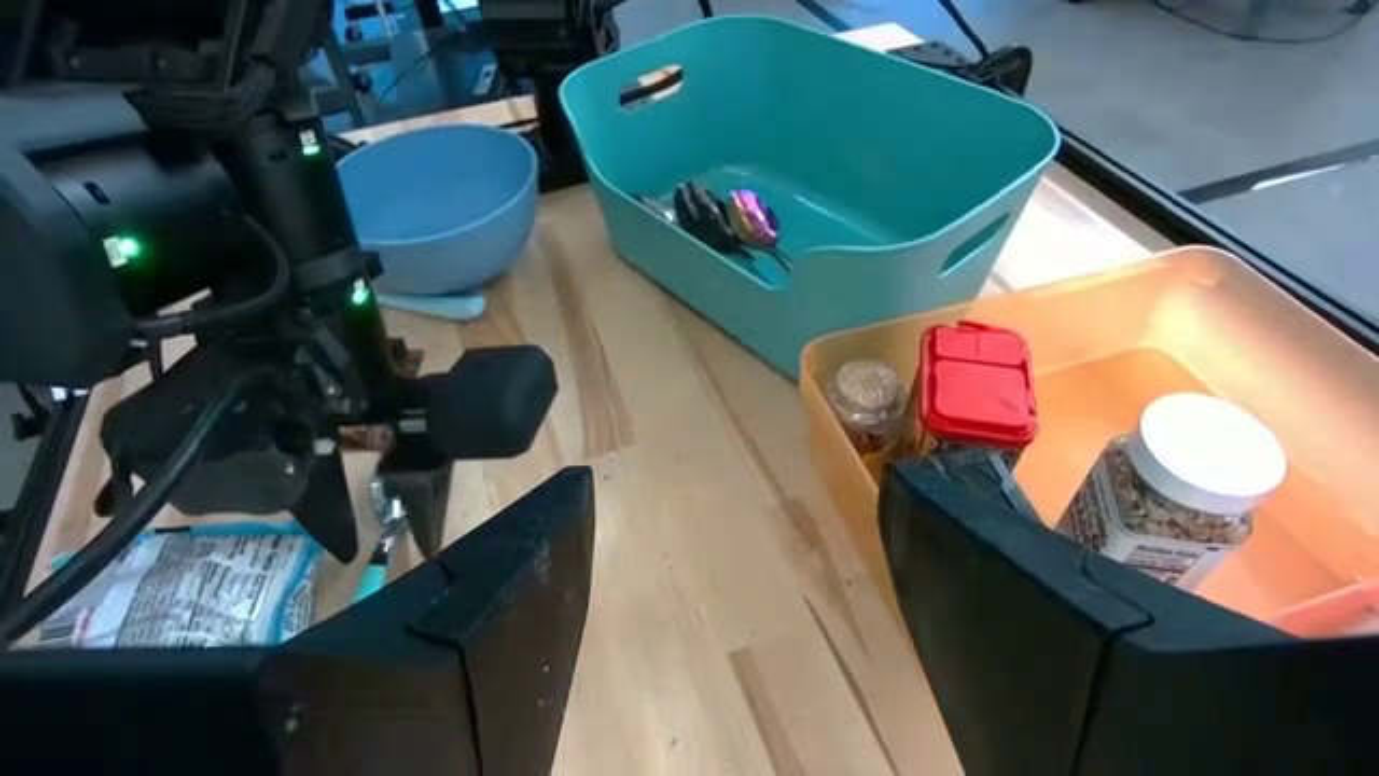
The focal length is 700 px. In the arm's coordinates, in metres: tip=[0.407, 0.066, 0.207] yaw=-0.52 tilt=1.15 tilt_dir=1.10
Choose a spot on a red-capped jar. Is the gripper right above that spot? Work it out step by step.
Red-capped jar: pixel (974, 417)
Spot straight below the gripper: below the image
Offset right in the image ≈ 0.093 m
Offset up in the image ≈ 0.131 m
Image right, in the arm's axes = (cos(yaw), sin(yaw)) = (cos(-0.52), sin(-0.52)) = (0.868, -0.497)
Image up, in the arm's axes = (-sin(yaw), cos(yaw)) = (0.497, 0.868)
Move = offset right × image right + offset up × image up = 0.093 × (0.868, -0.497) + 0.131 × (0.497, 0.868) = (0.146, 0.067) m
New position = tip + move = (0.407, 0.066) + (0.146, 0.067) = (0.553, 0.133) m
Length of the move = √(0.146² + 0.067²) = 0.161 m
Lined up (within 0.02 m)? 0.161 ≥ 0.02, so no
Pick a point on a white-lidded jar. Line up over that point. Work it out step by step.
White-lidded jar: pixel (1179, 477)
Spot straight below the gripper: below the image
Offset right in the image ≈ 0.145 m
Offset up in the image ≈ 0.081 m
Image right, in the arm's axes = (cos(yaw), sin(yaw)) = (cos(-0.52), sin(-0.52)) = (0.868, -0.497)
Image up, in the arm's axes = (-sin(yaw), cos(yaw)) = (0.497, 0.868)
Move = offset right × image right + offset up × image up = 0.145 × (0.868, -0.497) + 0.081 × (0.497, 0.868) = (0.166, -0.002) m
New position = tip + move = (0.407, 0.066) + (0.166, -0.002) = (0.573, 0.064) m
Length of the move = √(0.166² + (-0.002)²) = 0.166 m
Lined up before the move (within 0.02 m)? 0.166 ≥ 0.02, so no
